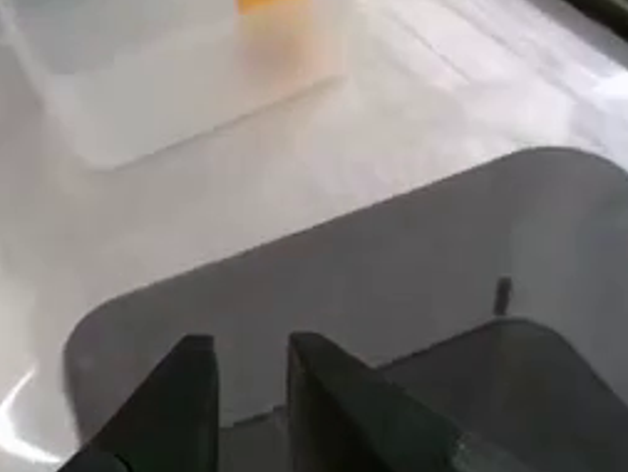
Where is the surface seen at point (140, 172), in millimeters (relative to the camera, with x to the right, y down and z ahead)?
(-92, -33, 419)

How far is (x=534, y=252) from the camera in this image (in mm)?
314

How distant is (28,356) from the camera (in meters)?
0.336

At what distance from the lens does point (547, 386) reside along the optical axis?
12.29 inches

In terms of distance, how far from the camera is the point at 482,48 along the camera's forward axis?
477 mm

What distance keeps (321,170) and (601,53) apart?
0.171 metres

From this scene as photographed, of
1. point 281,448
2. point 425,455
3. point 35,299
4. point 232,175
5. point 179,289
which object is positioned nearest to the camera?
point 425,455

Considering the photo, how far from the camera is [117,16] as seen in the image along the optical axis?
18.87 inches

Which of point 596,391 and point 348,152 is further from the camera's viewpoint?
point 348,152

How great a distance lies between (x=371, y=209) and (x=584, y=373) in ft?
0.353

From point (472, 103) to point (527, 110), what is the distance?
2.7 cm

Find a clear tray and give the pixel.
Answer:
[147, 33]

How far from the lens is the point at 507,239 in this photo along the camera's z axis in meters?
0.310

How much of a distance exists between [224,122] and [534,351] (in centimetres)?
20.6

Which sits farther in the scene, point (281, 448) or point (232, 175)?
point (232, 175)

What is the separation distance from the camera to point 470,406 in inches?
12.17

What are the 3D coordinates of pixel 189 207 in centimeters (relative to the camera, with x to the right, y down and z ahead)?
(-6.2, -1.4, 39.7)

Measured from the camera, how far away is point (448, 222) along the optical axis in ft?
0.963
